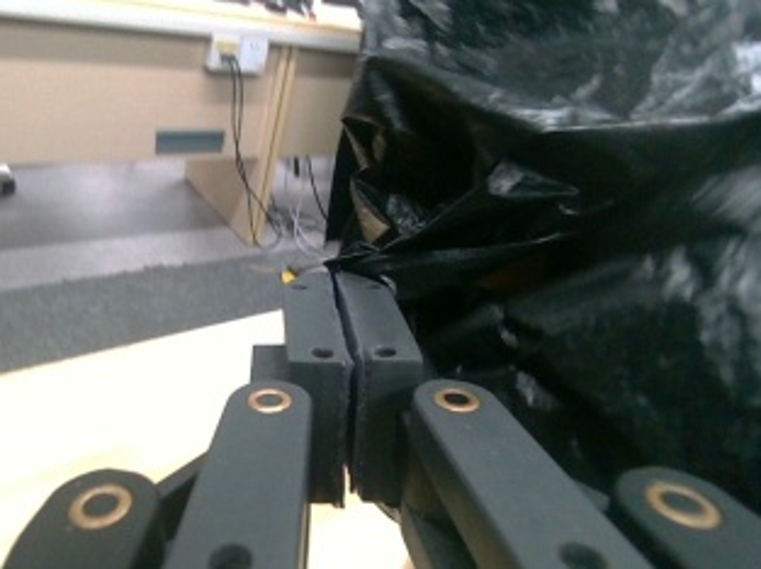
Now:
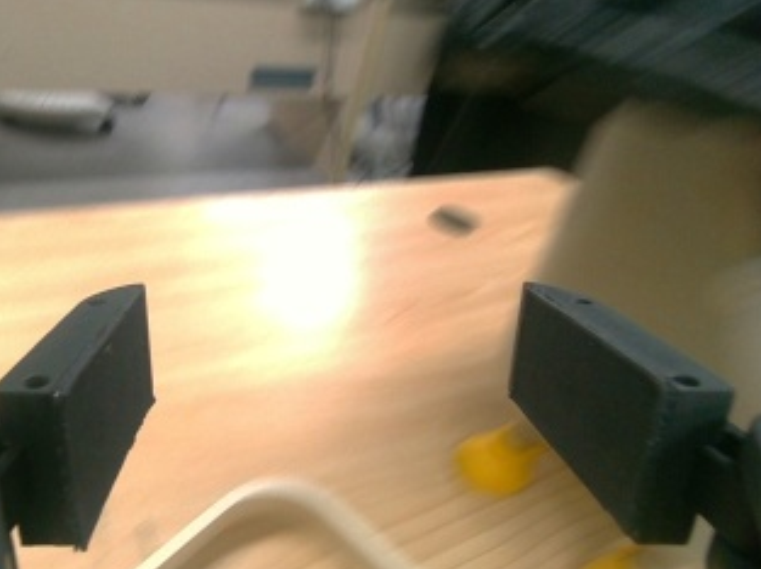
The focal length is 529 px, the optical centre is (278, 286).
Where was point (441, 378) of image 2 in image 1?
out of view
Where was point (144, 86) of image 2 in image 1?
[35, 157]
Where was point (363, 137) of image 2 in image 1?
[281, 190]
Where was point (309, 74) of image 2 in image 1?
[220, 135]
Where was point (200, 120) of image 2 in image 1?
[111, 177]
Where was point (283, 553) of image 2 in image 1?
out of view
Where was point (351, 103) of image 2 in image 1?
[264, 163]
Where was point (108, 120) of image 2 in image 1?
[9, 181]
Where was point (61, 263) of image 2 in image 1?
out of view
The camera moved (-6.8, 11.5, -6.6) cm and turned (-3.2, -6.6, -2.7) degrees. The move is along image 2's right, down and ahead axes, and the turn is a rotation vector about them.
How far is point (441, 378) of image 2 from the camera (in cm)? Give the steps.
In image 1: out of view, so can't triangulate
Estimated depth ~ 37.0 cm
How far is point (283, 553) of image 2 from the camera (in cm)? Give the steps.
In image 1: out of view, so can't triangulate
Estimated depth ~ 25.6 cm
